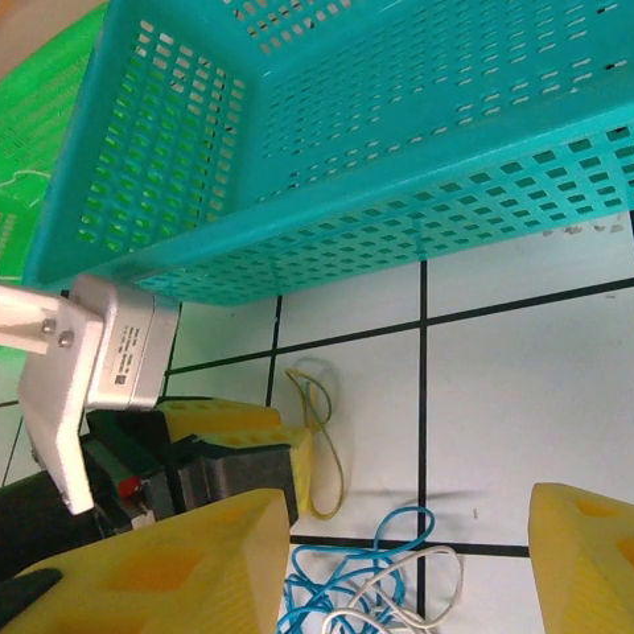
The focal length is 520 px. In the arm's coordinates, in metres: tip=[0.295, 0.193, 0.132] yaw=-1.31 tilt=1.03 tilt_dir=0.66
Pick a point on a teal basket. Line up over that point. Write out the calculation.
Teal basket: pixel (264, 148)
Spot straight below the gripper: (589, 540)
Error right in the image: about -0.177 m
Error up in the image: about 0.263 m
Image right, in the arm's axes = (cos(yaw), sin(yaw)) = (cos(-1.31), sin(-1.31)) = (0.258, -0.966)
Image up, in the arm's axes = (-sin(yaw), cos(yaw)) = (0.966, 0.258)
Move = error right * image right + error up * image up = -0.177 * (0.258, -0.966) + 0.263 * (0.966, 0.258) = (0.208, 0.239) m
Target = tip + move = (0.295, 0.193) + (0.208, 0.239) = (0.503, 0.432) m
Distance to move = sqrt(0.208^2 + 0.239^2) = 0.317 m
Lined up before moving (within 0.02 m)? 0.317 >= 0.02, so no
